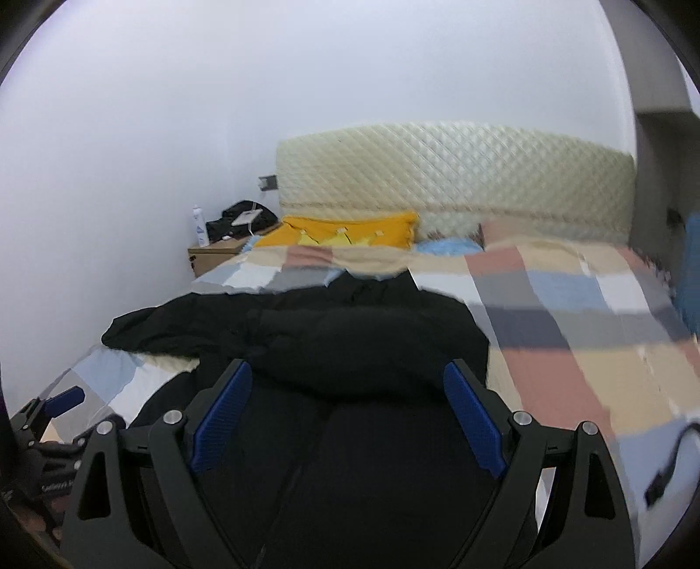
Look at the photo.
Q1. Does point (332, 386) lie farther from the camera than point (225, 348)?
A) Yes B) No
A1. B) No

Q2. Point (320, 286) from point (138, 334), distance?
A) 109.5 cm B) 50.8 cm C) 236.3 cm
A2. B) 50.8 cm

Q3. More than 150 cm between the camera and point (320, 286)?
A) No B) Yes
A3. A) No

